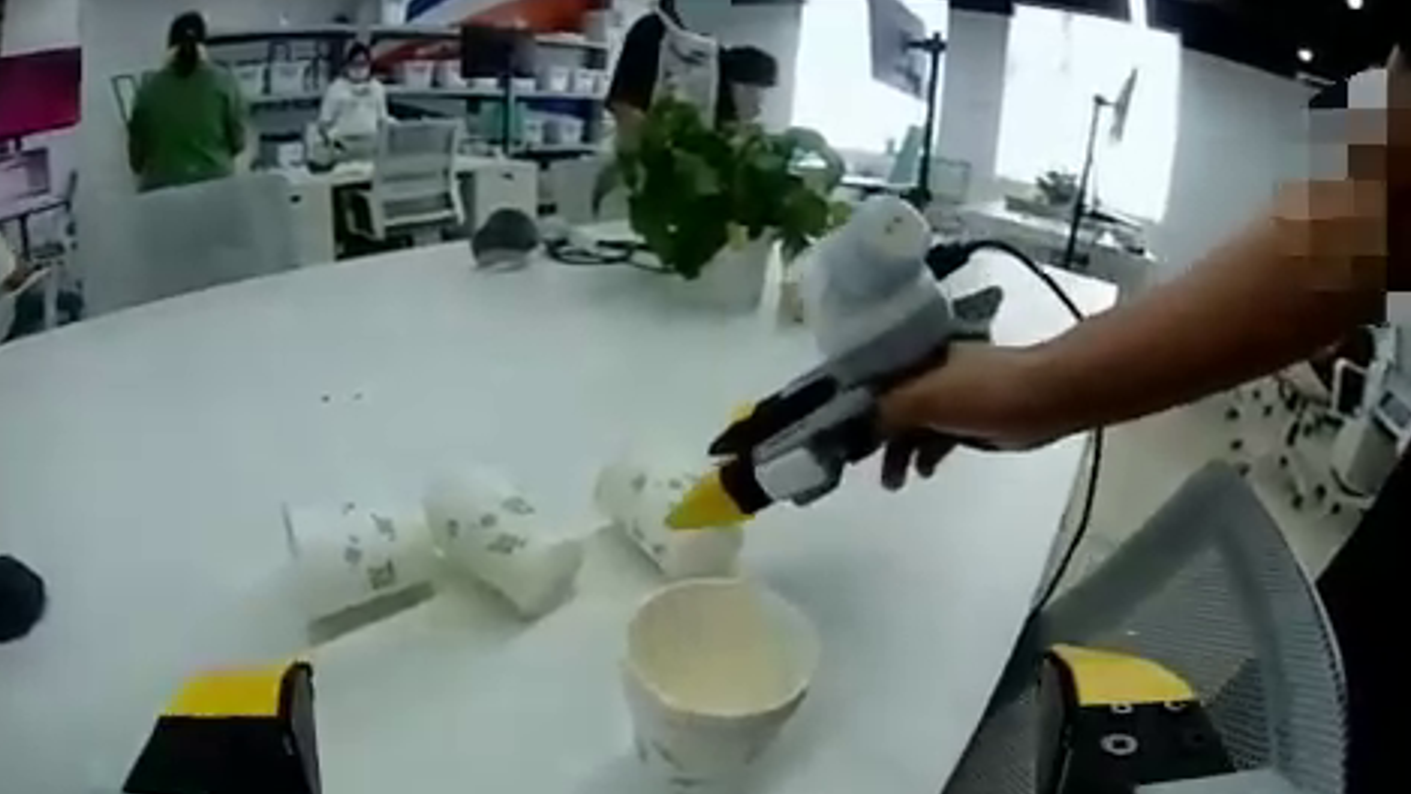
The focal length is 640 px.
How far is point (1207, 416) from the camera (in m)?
2.658
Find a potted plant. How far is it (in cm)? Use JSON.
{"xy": [714, 196], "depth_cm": 82.7}
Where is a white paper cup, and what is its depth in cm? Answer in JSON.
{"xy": [723, 657], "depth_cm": 23.5}
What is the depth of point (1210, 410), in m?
2.735
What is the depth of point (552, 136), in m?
5.901
